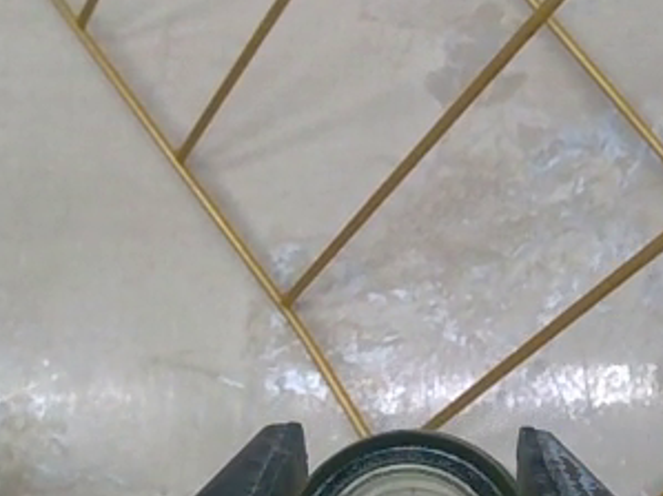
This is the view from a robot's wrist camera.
<question>How far is the point at (158, 195) from me, looking through this camera? Measure in cm.</question>
<answer>The point at (158, 195) appears at a camera distance of 47.6 centimeters.</answer>
<question>Calculate the distance from the point at (158, 195) to the point at (466, 164). Measure in cm.</question>
<answer>The distance of the point at (158, 195) from the point at (466, 164) is about 14.9 centimeters.</answer>
<question>The point at (360, 125) — depth? Measure in cm.</question>
<answer>The picture puts the point at (360, 125) at a depth of 47.4 centimeters.</answer>
<question>For this image, determine the depth of the point at (366, 129). Measure in cm.</question>
<answer>Measured from the camera, the point at (366, 129) is 47.3 centimeters away.</answer>
<question>Estimate depth: the point at (415, 257). Measure in cm.</question>
<answer>The point at (415, 257) sits 45.5 centimeters from the camera.</answer>
